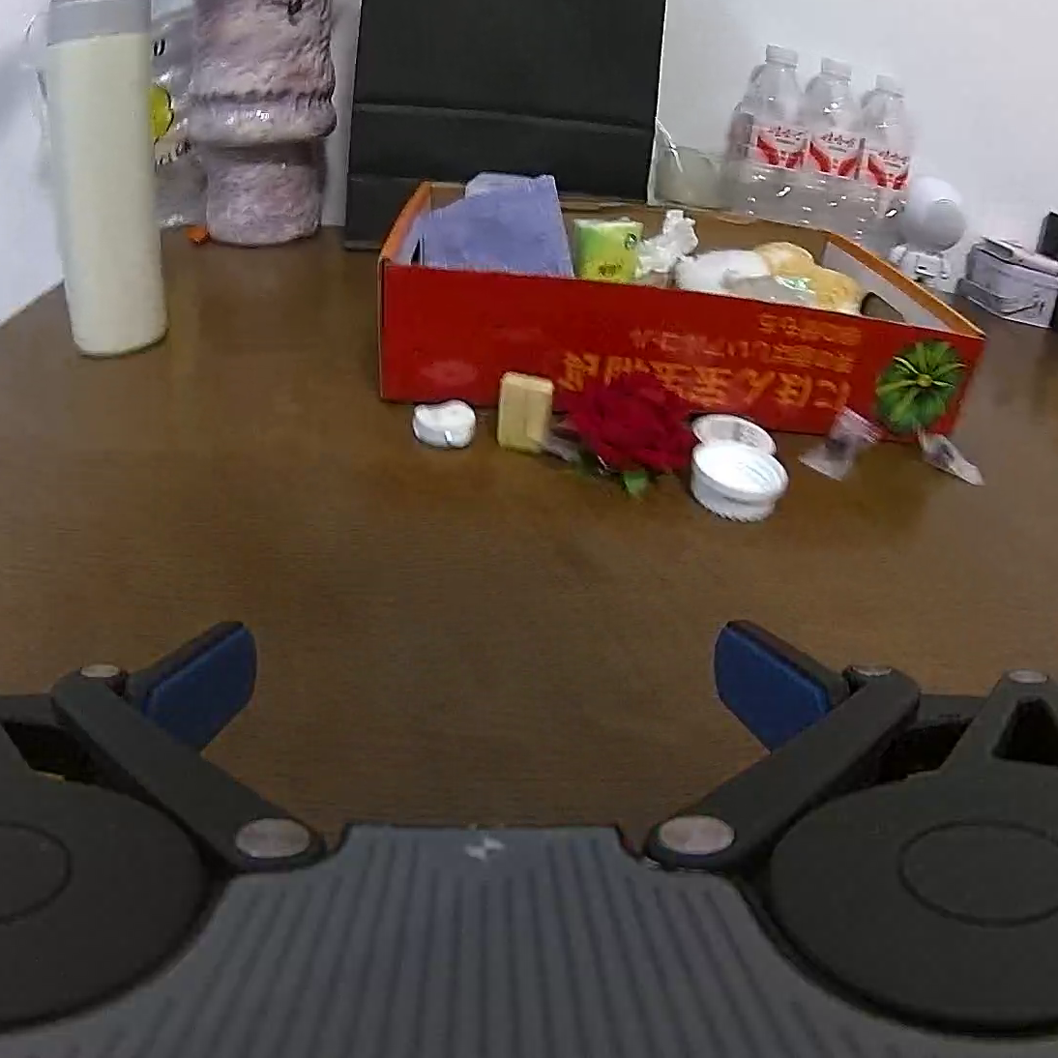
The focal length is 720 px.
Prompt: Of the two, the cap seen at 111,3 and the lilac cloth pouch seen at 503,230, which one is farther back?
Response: the lilac cloth pouch

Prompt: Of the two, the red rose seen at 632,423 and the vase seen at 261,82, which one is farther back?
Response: the vase

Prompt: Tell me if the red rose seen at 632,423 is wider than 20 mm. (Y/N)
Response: Y

